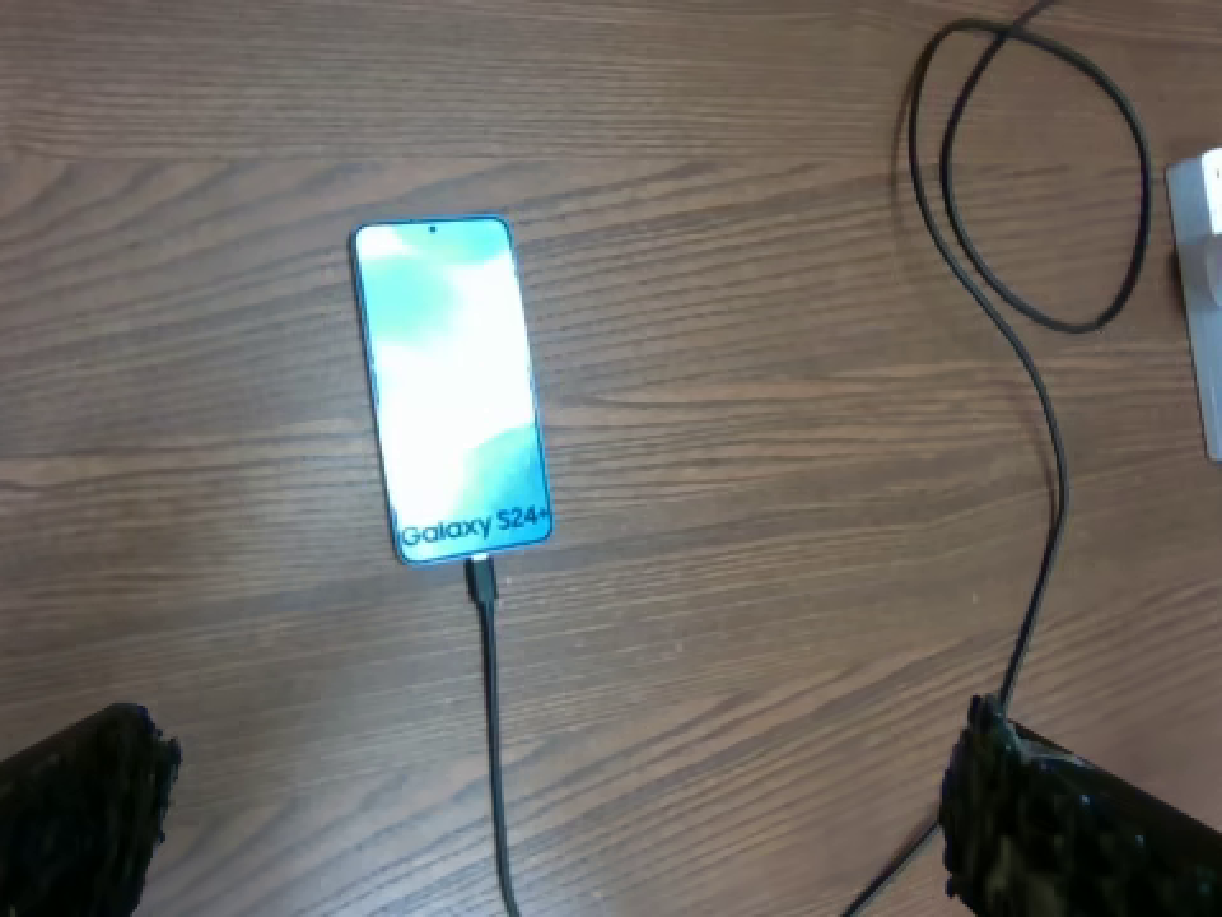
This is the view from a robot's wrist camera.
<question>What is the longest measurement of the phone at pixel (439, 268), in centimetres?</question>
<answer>15.6 centimetres</answer>
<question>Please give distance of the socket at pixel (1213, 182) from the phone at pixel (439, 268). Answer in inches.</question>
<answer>20.2 inches</answer>
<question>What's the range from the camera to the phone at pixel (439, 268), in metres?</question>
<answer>0.385 metres</answer>
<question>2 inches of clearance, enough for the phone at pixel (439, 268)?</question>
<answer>nope</answer>
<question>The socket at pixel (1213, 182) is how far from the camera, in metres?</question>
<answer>0.536 metres</answer>
